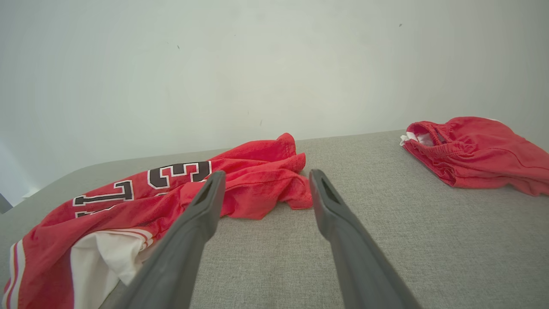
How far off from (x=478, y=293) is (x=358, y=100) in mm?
521

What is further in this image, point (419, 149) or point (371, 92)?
point (371, 92)

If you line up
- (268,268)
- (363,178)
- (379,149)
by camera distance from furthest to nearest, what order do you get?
1. (379,149)
2. (363,178)
3. (268,268)

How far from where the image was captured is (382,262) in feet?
0.215

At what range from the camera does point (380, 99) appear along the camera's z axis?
0.574 metres

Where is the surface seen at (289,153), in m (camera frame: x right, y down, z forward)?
(0.025, -0.027, 0.345)

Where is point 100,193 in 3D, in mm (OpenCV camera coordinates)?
(-214, 29, 252)

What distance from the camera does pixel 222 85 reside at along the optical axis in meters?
0.610

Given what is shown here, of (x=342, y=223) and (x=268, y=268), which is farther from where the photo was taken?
(x=268, y=268)

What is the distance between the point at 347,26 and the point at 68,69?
33.49 inches

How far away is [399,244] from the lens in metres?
0.206

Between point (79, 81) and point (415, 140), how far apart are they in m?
0.949

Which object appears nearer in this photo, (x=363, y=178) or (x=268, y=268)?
(x=268, y=268)

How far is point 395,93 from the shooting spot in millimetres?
561

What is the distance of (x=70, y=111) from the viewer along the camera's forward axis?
712 millimetres

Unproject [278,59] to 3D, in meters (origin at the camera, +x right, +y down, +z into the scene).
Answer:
(0.011, -0.296, 0.561)

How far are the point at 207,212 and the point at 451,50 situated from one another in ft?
2.290

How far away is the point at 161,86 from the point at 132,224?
0.537 metres

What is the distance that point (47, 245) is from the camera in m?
0.192

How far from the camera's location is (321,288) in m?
0.184

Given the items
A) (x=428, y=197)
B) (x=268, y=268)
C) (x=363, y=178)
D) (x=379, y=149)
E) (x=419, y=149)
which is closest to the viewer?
(x=268, y=268)

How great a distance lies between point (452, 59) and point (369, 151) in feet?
1.308

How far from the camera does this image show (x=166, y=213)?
26.4cm
